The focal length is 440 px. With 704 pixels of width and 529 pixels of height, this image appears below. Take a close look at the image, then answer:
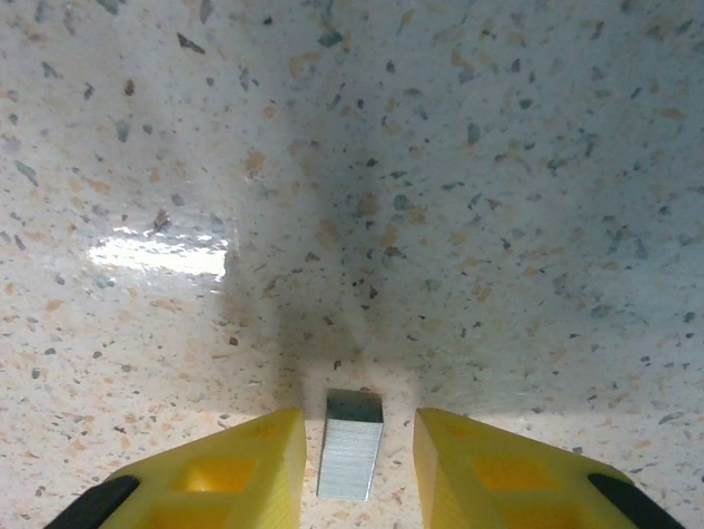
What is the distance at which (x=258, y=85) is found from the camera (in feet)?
0.220

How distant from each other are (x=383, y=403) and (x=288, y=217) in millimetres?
47

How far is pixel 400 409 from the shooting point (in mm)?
97

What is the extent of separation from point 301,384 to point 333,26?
0.226 ft

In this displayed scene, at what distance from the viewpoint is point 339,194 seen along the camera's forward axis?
75 mm

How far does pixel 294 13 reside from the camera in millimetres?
62

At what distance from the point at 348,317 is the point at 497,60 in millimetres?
51

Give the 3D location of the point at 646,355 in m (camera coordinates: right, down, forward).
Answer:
(0.061, 0.019, 0.089)

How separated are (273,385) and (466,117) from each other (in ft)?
0.217

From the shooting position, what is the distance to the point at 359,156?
7.2 centimetres

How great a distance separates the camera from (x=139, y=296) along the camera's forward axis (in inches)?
3.35

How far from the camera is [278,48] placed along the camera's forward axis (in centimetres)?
6.5

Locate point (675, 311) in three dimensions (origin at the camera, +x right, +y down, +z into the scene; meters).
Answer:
(0.063, 0.009, 0.084)

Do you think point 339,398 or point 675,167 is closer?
point 675,167

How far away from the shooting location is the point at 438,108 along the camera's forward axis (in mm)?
68

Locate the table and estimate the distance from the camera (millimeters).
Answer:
(440, 164), 72 millimeters

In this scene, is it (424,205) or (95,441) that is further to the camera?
(95,441)
